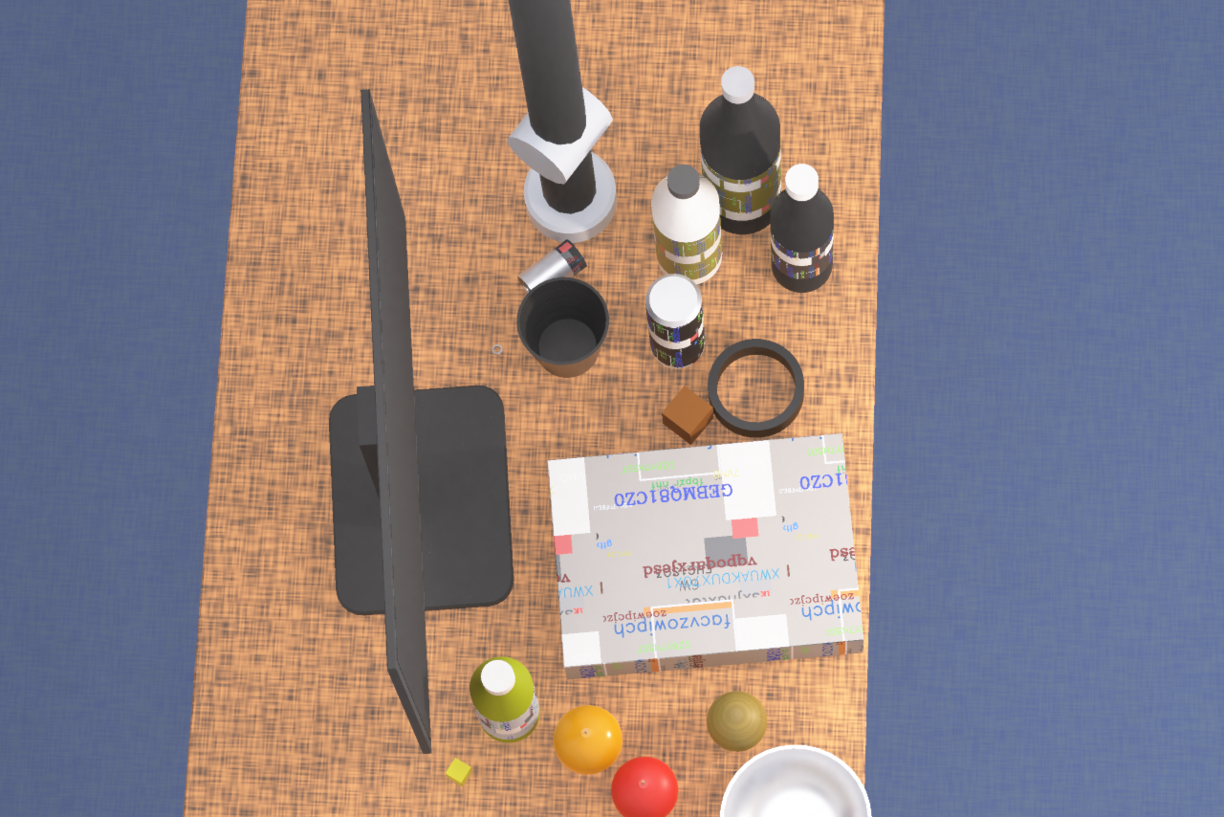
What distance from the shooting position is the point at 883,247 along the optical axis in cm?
454.2

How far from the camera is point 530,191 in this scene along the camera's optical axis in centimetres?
380.1

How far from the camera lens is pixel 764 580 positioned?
3.66m

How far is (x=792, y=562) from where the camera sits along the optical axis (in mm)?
3661

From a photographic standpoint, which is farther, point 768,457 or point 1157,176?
point 1157,176

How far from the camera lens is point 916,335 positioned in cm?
450.8

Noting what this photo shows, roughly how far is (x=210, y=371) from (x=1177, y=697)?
3.845 feet

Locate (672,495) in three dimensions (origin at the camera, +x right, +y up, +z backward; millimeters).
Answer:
(57, -82, -3686)

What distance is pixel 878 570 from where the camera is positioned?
4.42 meters

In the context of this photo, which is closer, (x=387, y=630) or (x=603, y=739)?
(x=387, y=630)

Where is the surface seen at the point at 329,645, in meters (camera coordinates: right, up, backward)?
(-0.269, -0.225, -3.709)

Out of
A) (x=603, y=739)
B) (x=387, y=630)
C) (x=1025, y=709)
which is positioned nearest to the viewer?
(x=387, y=630)

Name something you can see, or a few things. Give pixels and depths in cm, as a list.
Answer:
- bottle (741, 153): 362.4 cm

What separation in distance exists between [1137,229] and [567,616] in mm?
1167

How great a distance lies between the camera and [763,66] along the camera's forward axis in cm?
386.7

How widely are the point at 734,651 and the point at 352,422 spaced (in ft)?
1.45

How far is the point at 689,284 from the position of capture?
3.66m

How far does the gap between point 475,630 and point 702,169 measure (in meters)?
0.49
